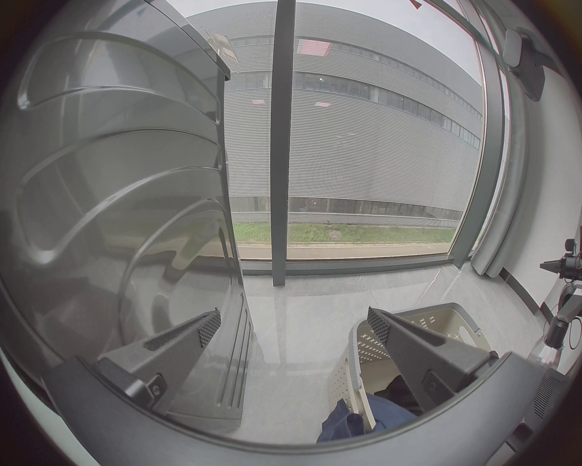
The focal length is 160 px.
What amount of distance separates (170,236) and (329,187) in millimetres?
723

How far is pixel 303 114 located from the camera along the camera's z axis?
0.59 m

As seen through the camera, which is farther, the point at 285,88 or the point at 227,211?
the point at 285,88

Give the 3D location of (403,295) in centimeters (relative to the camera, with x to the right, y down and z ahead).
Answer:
(64.2, 36.0, 74.2)

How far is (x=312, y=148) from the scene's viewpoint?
662 millimetres

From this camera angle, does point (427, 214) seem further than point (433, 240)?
No

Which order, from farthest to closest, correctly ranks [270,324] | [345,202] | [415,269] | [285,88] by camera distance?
[415,269], [345,202], [270,324], [285,88]

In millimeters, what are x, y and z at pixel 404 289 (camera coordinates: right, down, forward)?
(679, 339, 783)

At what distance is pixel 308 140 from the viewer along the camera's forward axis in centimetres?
64.3

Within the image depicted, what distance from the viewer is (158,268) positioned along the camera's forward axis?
125mm

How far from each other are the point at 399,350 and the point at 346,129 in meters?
0.80

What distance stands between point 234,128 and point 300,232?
0.60 meters

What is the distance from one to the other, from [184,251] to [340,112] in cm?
78.2

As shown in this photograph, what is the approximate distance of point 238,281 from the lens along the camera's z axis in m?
0.40

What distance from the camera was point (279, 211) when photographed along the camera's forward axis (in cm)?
62.3

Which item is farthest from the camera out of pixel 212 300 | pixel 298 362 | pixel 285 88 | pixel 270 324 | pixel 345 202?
pixel 345 202

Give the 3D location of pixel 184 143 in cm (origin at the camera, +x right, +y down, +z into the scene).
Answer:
(-12.9, -10.8, 15.4)

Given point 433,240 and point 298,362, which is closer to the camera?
point 298,362

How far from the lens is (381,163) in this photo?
69.5 centimetres

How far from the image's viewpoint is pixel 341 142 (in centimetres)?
65.0

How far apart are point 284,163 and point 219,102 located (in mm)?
335

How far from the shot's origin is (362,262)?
945 mm

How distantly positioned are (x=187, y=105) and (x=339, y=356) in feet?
2.60
